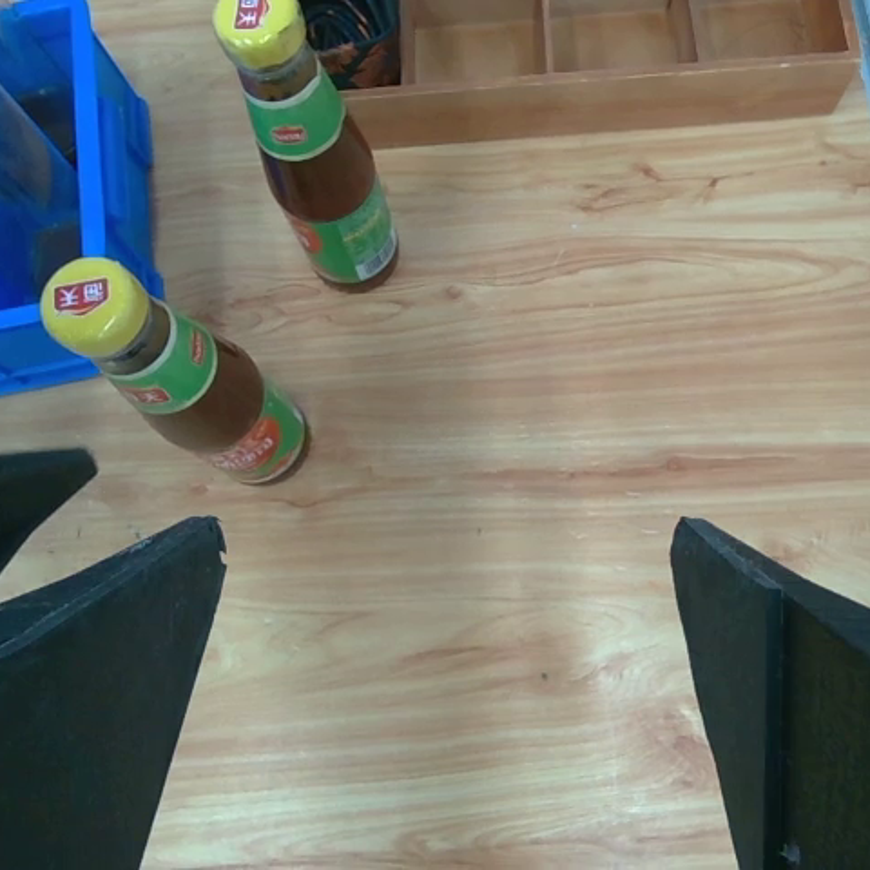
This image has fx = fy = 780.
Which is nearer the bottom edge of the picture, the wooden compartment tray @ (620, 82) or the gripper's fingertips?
The gripper's fingertips are nearer the bottom of the picture than the wooden compartment tray @ (620, 82).
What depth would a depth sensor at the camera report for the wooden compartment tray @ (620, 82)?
17.3 inches, roughly.
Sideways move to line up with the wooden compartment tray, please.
Probably 3.4 inches to the right.
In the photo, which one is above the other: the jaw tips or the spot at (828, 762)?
In the photo, the jaw tips are above the spot at (828, 762).
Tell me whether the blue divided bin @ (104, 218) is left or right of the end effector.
Left.
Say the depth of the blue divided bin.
15.4 inches, roughly.
